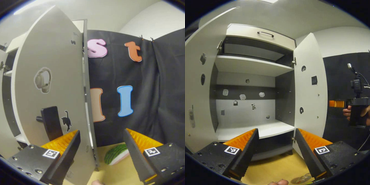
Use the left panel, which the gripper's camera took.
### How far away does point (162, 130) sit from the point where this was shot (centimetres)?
65.6 centimetres or so.

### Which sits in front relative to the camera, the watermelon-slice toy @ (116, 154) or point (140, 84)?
The closer one is the watermelon-slice toy @ (116, 154).

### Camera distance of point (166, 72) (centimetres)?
The depth is 66.2 centimetres.

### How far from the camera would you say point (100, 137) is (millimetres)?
Its depth is about 733 millimetres.

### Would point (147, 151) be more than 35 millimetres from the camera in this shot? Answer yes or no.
yes

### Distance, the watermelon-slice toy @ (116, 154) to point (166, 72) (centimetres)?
My estimate is 98.4 centimetres.

